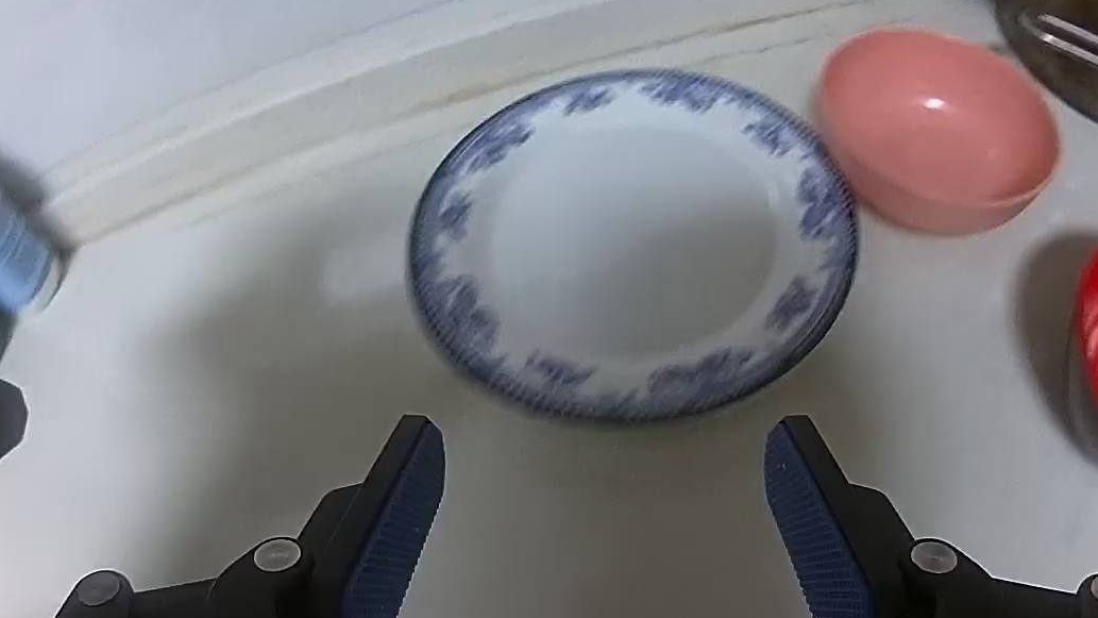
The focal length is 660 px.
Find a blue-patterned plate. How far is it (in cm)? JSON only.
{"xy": [632, 248], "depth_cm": 31.6}
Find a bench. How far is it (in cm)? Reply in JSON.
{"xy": [595, 583], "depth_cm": 22.3}
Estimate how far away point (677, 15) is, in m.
0.400
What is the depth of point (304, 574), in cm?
6.9
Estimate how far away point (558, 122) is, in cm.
36.6
